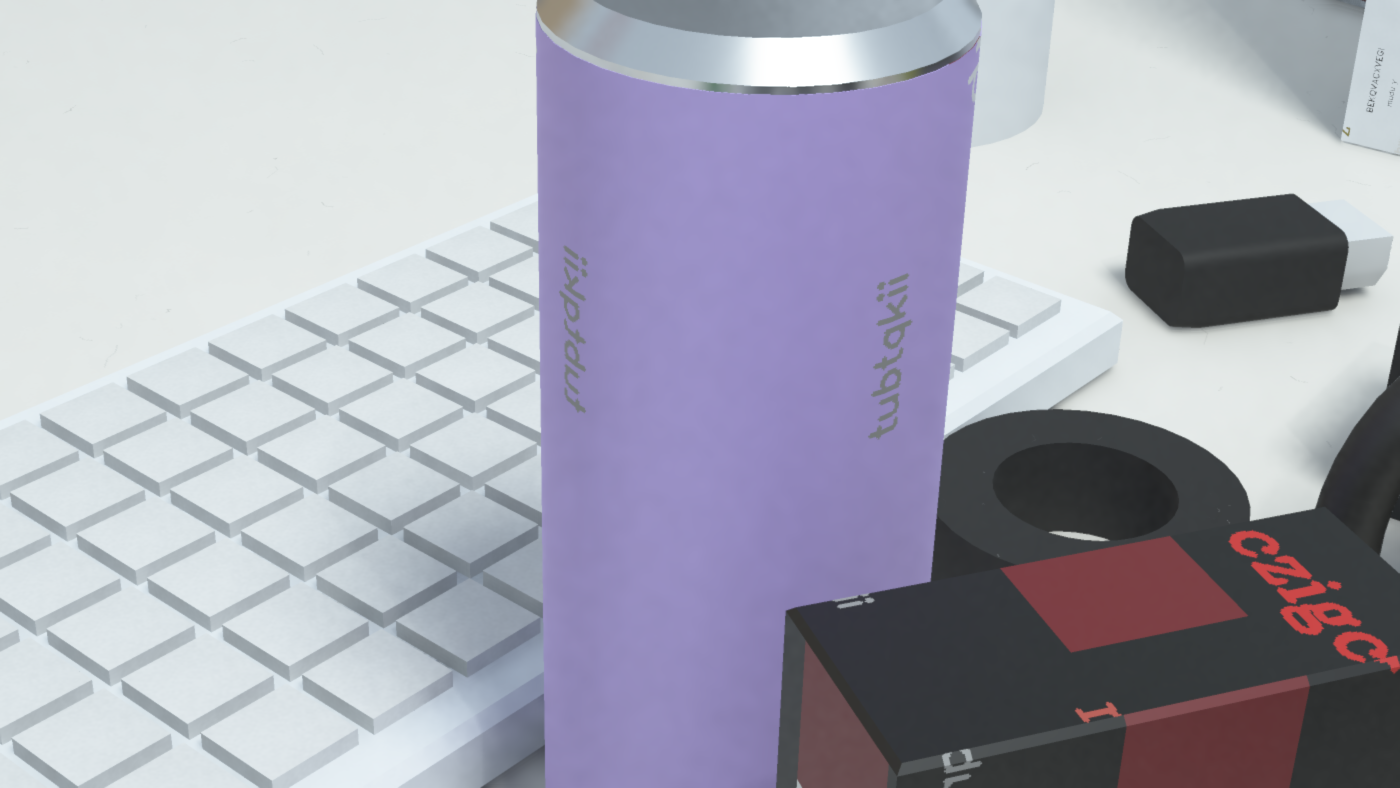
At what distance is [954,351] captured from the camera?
0.423 metres

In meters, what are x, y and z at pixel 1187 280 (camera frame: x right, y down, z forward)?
(0.104, -0.024, 0.462)

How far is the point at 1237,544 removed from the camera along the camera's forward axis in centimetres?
24.0

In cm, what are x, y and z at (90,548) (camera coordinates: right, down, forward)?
(-10.1, 2.5, 35.9)

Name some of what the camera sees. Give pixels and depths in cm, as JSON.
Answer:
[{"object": "plug", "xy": [1252, 259], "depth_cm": 46.4}]

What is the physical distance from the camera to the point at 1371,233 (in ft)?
1.565

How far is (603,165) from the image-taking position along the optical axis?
248 mm

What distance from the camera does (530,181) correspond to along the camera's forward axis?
0.531m

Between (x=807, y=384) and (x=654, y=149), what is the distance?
34 mm

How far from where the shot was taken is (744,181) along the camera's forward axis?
9.50 inches

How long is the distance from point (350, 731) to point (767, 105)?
12.8 centimetres

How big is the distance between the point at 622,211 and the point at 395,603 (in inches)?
4.62

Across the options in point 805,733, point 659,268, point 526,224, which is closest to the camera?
point 805,733

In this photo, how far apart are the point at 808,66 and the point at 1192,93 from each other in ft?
1.244

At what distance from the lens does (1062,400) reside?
44.2 centimetres

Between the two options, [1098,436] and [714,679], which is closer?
[714,679]

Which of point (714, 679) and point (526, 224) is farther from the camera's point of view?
point (526, 224)

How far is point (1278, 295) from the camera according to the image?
18.52 inches
